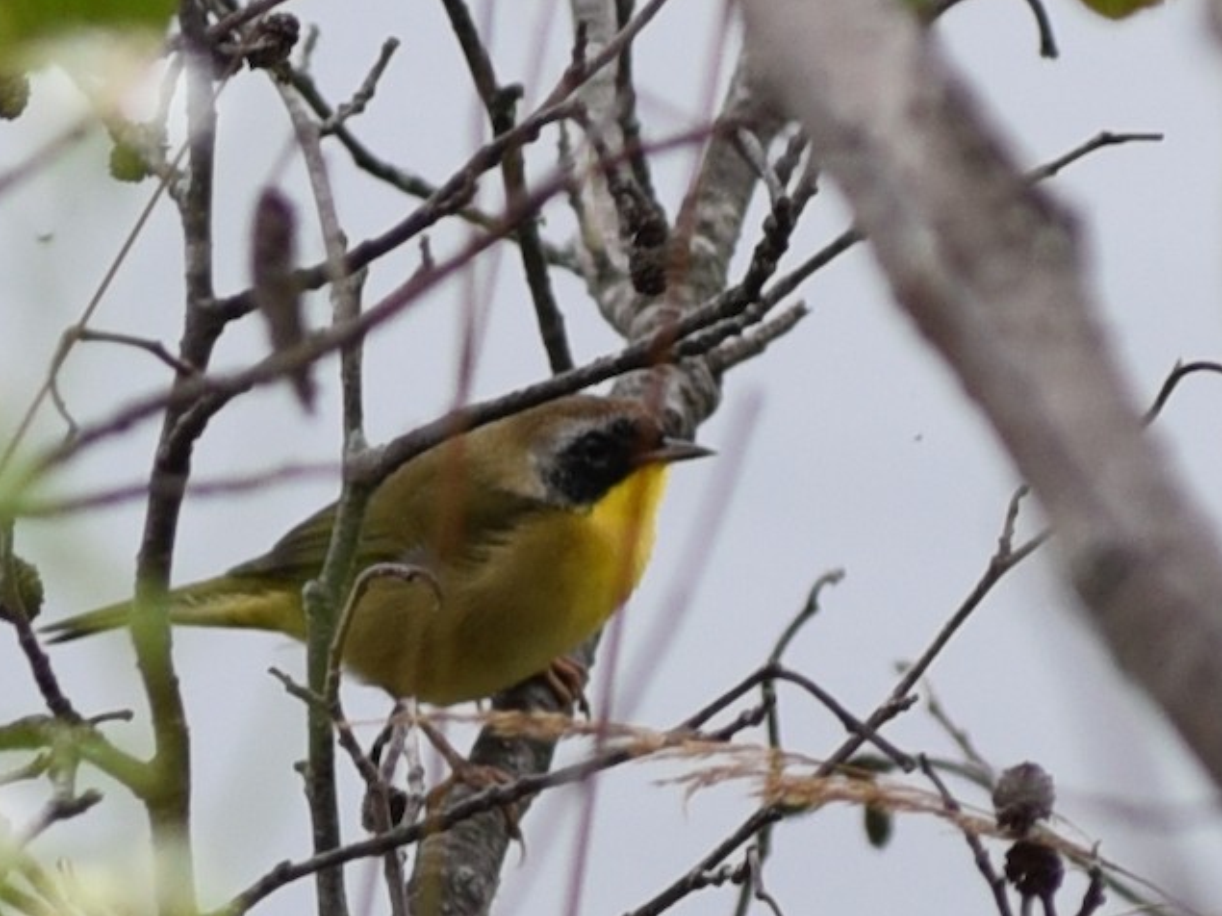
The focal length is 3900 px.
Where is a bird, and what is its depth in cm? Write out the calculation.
Location: (468, 555)
Edge pixels: (52, 639), (707, 455)
Size in pixels = √((707 − 52)² + (639 − 455)²) = 680 px
True size ≈ 11.0 cm
Depth = focal length × true size ÷ size in pixels = 3900 × 11.0 ÷ 680 = 63.1 cm
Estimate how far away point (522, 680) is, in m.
0.620
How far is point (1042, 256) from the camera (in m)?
0.270
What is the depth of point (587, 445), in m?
0.639
